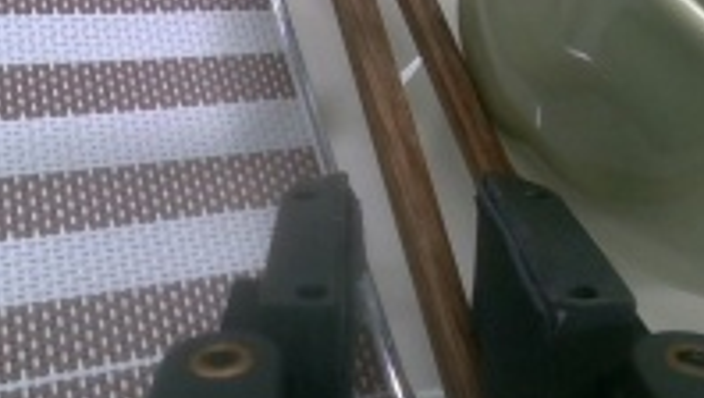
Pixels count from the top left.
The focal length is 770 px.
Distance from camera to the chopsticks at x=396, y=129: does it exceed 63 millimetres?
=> Yes
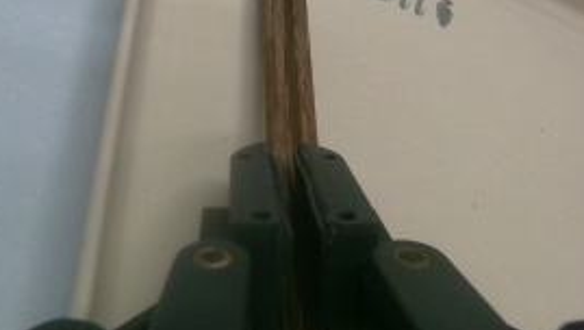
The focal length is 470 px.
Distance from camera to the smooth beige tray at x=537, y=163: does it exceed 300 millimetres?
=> No
